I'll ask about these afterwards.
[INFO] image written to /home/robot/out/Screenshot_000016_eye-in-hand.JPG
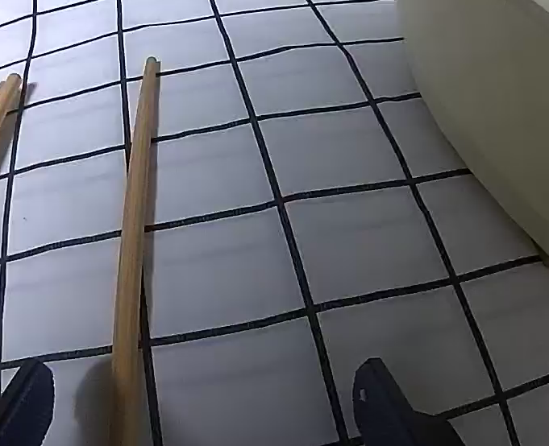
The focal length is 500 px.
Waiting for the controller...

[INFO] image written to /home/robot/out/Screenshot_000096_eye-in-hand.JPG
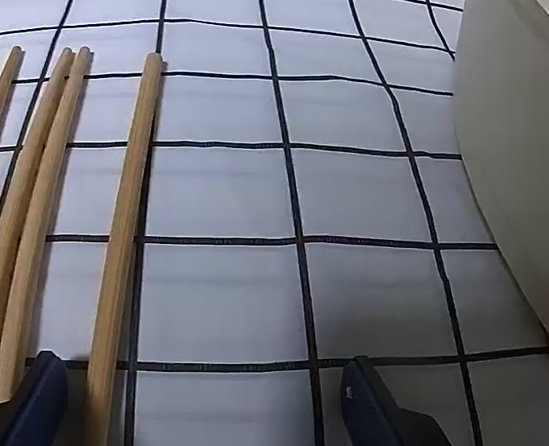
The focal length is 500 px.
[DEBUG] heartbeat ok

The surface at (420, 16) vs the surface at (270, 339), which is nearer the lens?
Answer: the surface at (270, 339)
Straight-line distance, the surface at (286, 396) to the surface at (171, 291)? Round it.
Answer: around 0.04 metres
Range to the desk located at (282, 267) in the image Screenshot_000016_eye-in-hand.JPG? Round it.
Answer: around 0.15 metres
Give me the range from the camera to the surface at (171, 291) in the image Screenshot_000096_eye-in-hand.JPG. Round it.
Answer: around 0.13 metres
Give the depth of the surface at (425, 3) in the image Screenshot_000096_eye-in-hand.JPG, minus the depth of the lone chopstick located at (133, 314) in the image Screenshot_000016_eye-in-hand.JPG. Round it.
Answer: 0.11 metres
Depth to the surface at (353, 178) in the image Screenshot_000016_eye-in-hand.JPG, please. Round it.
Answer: around 0.17 metres
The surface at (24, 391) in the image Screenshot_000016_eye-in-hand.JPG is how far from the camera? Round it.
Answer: around 0.09 metres
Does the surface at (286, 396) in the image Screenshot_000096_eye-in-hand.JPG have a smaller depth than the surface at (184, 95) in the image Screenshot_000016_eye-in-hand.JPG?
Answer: yes
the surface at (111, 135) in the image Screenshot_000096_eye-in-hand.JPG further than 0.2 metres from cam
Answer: no
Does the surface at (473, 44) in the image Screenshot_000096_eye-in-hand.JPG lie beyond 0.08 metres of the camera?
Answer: yes
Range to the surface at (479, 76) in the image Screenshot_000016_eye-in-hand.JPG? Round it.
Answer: around 0.13 metres
